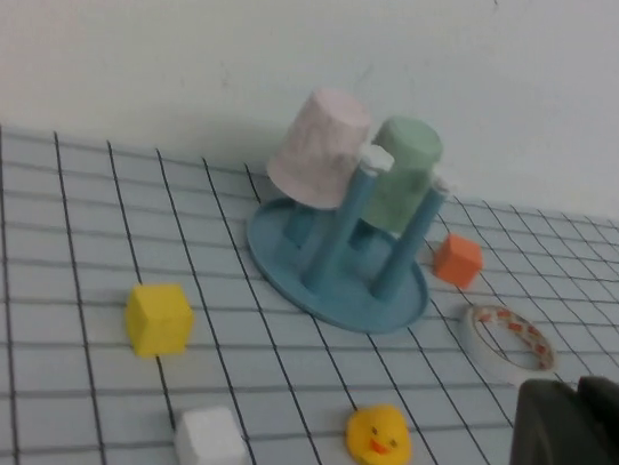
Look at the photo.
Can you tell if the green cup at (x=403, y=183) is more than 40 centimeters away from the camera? yes
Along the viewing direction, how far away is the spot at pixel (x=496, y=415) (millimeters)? About 606 millimeters from the camera.
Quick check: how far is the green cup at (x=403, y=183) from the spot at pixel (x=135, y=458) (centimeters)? My estimate is 33.4 centimeters.
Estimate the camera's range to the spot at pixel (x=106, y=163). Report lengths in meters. Somewhere near 0.705 meters.
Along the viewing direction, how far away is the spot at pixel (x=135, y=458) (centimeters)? It's 44.3 centimeters away.
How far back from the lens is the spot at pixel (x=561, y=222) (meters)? Close to 0.990 meters.
